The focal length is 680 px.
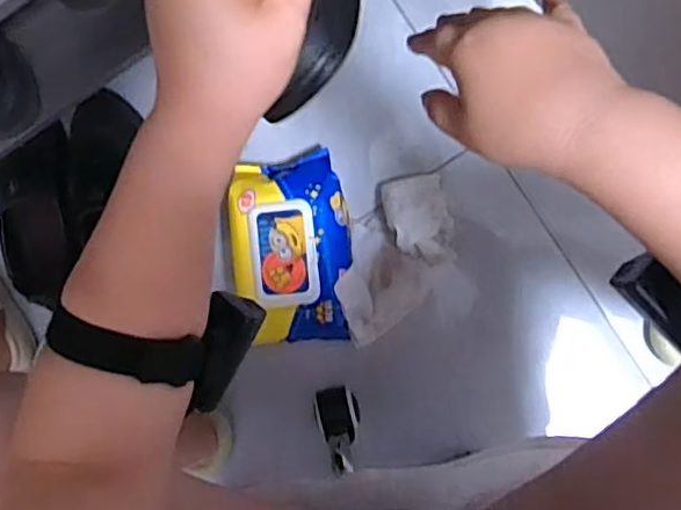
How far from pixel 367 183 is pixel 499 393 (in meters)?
0.287

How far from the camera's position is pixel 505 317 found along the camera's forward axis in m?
0.797

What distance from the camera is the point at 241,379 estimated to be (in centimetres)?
80.6

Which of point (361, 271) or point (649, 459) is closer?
point (649, 459)

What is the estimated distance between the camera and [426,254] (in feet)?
2.452

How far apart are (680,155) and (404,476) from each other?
0.426 m

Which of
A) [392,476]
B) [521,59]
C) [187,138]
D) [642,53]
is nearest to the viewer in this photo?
[187,138]

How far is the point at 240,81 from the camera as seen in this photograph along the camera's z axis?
0.308 meters

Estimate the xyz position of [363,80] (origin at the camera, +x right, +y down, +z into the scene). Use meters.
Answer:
(0.026, -0.200, 0.781)

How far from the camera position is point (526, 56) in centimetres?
34.3

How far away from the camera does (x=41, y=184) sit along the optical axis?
76.4 cm

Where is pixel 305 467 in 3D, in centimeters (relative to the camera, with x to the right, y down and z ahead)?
(-4.1, 25.2, 80.1)

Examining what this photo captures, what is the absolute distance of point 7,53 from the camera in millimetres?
624

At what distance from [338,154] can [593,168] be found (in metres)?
0.506

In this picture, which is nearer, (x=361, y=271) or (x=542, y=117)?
(x=542, y=117)

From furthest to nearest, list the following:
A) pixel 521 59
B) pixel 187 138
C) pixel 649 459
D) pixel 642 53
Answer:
pixel 642 53, pixel 649 459, pixel 521 59, pixel 187 138

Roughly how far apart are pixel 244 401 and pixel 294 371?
0.070 meters

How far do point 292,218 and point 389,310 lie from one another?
6.28 inches

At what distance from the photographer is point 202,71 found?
0.300 meters

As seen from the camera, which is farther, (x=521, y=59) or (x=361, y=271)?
(x=361, y=271)

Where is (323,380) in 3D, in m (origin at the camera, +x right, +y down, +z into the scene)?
(-0.021, 0.151, 0.813)

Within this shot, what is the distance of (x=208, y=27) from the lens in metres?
0.292

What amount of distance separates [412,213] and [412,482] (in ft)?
0.933
